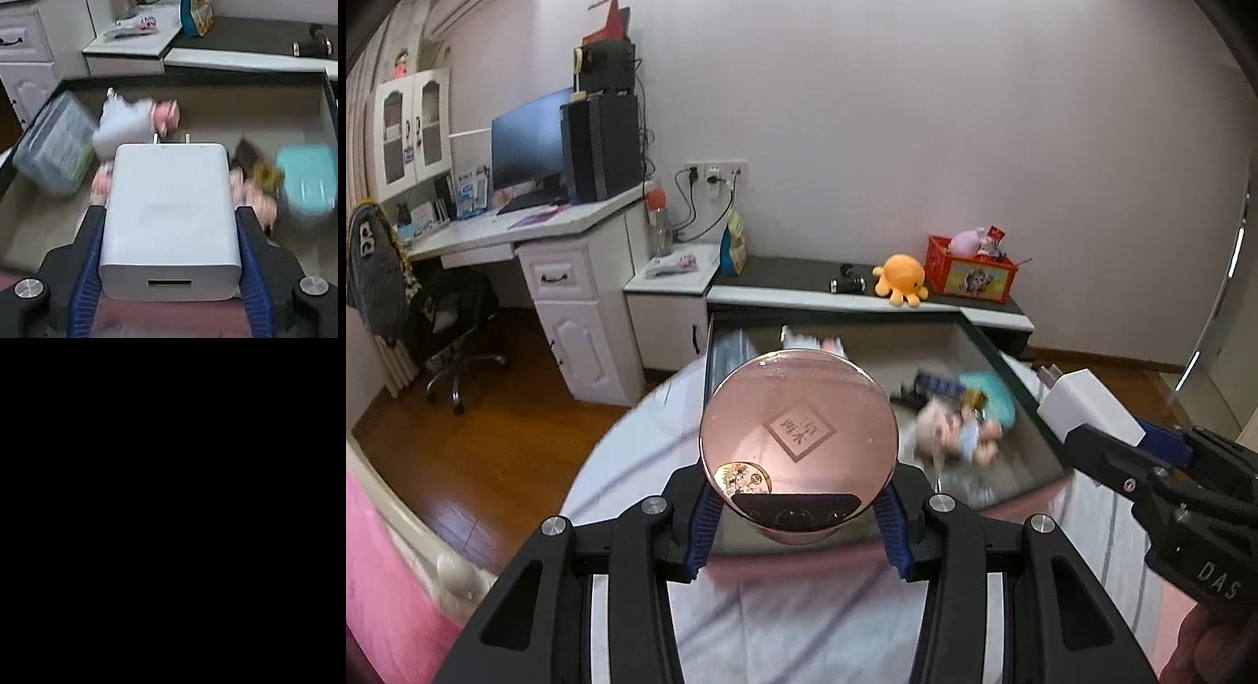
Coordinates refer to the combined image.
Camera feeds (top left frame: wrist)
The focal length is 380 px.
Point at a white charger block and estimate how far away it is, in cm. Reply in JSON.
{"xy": [172, 219], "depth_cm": 10.9}
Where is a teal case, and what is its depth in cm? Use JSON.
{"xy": [310, 179], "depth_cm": 26.4}
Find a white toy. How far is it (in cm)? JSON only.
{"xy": [126, 123], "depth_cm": 32.9}
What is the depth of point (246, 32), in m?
1.27
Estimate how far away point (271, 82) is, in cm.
36.4
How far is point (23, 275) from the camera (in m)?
0.22
